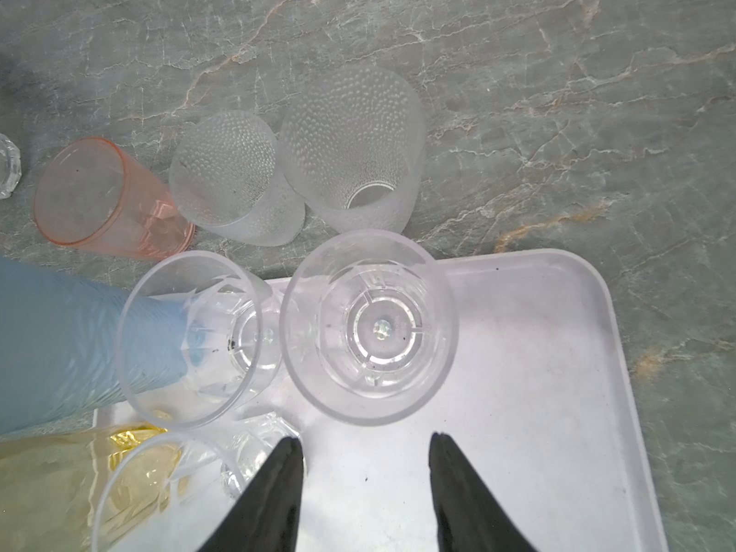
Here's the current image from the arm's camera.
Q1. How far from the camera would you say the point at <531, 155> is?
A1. It's 0.239 m away.

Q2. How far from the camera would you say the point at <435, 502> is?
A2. It's 0.092 m away.

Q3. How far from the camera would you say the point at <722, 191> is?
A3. It's 0.213 m away.

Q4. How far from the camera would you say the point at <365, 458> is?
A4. It's 0.215 m away.

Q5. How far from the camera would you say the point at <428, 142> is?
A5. It's 0.255 m away.

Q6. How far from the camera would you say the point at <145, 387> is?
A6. It's 0.166 m away.

